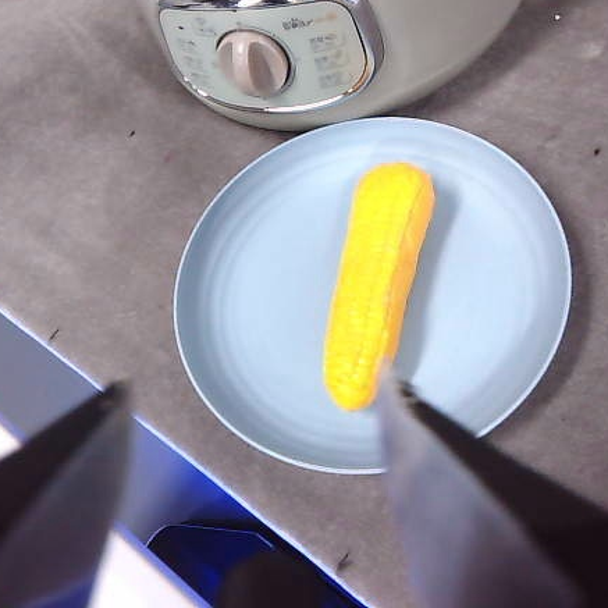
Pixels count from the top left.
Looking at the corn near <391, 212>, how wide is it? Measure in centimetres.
3.5 cm
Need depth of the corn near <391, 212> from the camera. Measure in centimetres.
31.2 cm
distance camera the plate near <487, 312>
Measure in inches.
12.1 in
